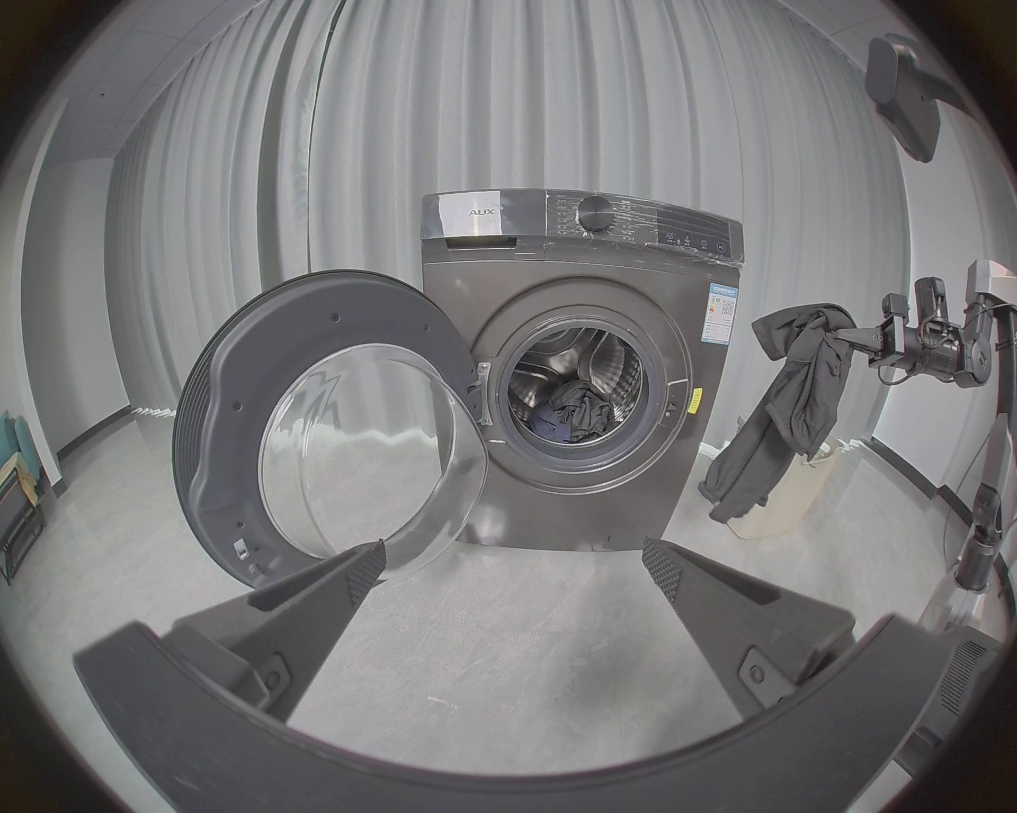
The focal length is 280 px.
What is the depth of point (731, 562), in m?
0.61
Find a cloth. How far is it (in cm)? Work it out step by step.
Location: (577, 405)
Opposite edges: (562, 423), (602, 397)
Apparent size = sqrt((602 - 562)^2 + (423 - 397)^2) = 48 px
True size: about 12.6 cm
Distance = focal length * true size / apparent size = 280 * 12.6 / 48 = 73.5 cm
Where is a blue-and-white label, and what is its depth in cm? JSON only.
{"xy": [722, 300], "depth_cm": 40.9}
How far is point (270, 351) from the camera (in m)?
0.20
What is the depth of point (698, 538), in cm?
71.4
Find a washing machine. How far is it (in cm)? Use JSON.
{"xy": [355, 407], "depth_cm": 29.4}
